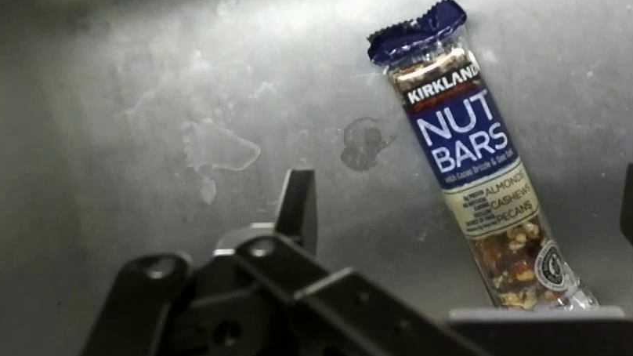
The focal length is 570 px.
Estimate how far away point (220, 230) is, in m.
0.261
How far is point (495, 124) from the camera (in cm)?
23.1
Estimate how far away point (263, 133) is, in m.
0.255
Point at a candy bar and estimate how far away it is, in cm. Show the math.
Location: (470, 145)
Opposite edges: (440, 188), (518, 153)
Span in the image = sqrt((518 - 440)^2 + (188 - 153)^2) = 85 px
Actual span: about 3.5 cm
Distance = focal length * actual span / span in the image = 570 * 3.5 / 85 = 23.5 cm
